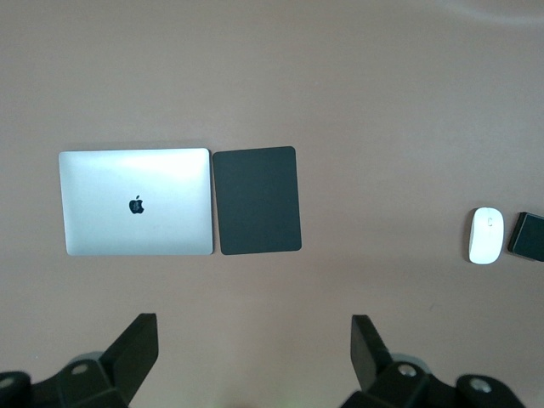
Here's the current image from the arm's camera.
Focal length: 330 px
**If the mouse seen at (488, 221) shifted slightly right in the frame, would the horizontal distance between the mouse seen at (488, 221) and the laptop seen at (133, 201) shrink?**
no

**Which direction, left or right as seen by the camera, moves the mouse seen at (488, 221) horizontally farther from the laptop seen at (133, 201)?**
right

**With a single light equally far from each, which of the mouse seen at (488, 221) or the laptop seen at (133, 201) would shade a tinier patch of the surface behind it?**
the mouse

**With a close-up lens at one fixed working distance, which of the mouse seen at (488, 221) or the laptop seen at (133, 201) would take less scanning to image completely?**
the mouse

